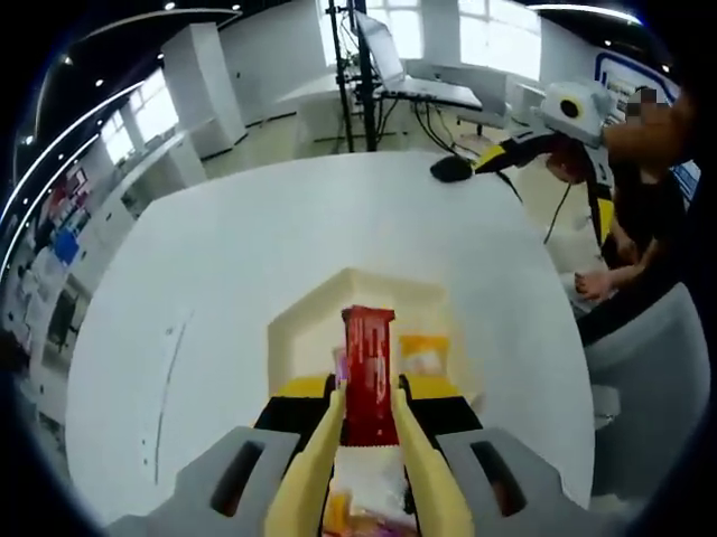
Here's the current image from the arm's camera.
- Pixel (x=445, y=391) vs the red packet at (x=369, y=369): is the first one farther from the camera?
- no
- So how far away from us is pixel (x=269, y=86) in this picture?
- 118.6 in
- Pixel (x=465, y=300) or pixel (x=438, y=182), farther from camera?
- pixel (x=438, y=182)
